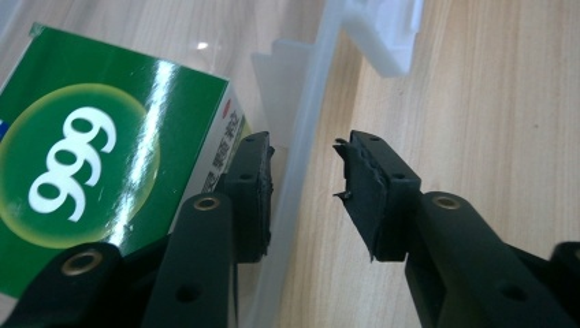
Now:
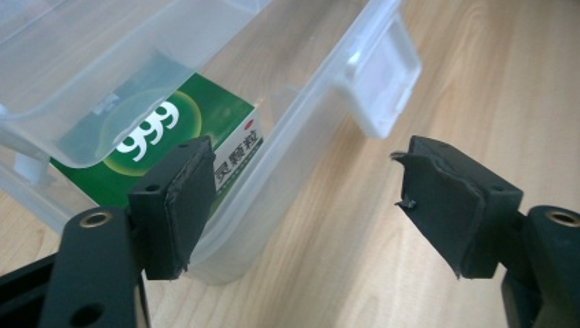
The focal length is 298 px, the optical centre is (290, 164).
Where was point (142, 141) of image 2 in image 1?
[73, 184]
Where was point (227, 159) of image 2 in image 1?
[212, 166]
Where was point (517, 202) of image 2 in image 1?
on the gripper
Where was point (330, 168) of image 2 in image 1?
[339, 127]
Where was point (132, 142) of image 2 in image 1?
[55, 192]
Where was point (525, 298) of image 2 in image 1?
on the gripper
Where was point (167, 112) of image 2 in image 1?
[94, 126]
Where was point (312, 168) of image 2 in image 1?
[316, 132]
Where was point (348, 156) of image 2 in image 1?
[357, 105]
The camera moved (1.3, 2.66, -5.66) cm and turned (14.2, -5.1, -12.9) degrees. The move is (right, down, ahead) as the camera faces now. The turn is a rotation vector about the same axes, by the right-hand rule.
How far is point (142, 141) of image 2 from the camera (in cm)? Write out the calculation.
Match in image 1: (73, 184)
Lens distortion: small
Without the rotation = (73, 184) rotated by (-14.2, 5.1, 12.9) degrees = (99, 211)
Shift in y = 211 − 141 = 70 px
Pixels from centre = 211 − 164 = 47 px
Depth = (focal length × move down − pixels from centre × move ahead) / shift = (298 × 2.66 − 47 × (-5.66)) / 70 = (792.68 − (-266.02)) / 70 = 1058.7 / 70 = 15.1 cm
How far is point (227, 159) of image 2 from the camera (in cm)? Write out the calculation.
Match in image 1: (212, 166)
Lens distortion: small
Without the rotation = (212, 166) rotated by (-14.2, 5.1, 12.9) degrees = (231, 225)
Shift in y = 225 − 159 = 66 px
Pixels from centre = 225 − 164 = 61 px
Depth = (focal length × move down − pixels from centre × move ahead) / shift = (298 × 2.66 − 61 × (-5.66)) / 66 = (792.68 − (-345.26)) / 66 = 1137.94 / 66 = 17.2 cm
